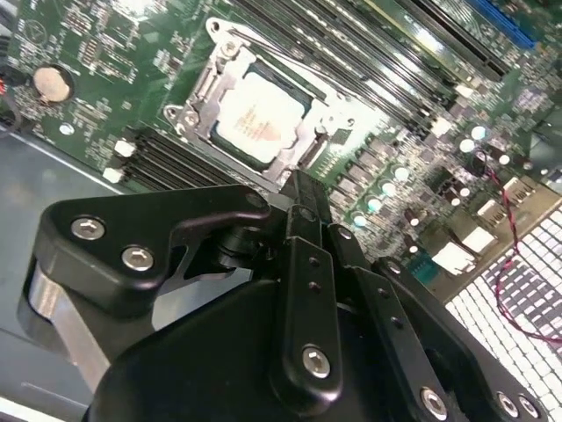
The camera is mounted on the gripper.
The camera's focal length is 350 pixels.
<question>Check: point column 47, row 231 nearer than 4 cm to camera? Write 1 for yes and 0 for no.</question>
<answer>0</answer>
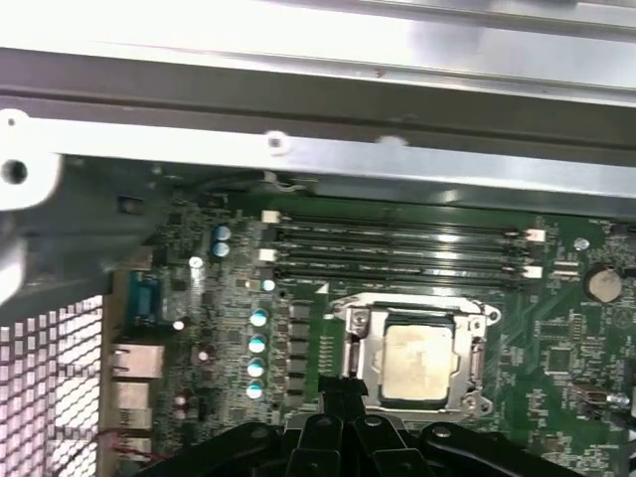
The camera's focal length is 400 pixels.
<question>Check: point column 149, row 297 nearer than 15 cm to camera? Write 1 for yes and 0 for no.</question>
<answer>0</answer>
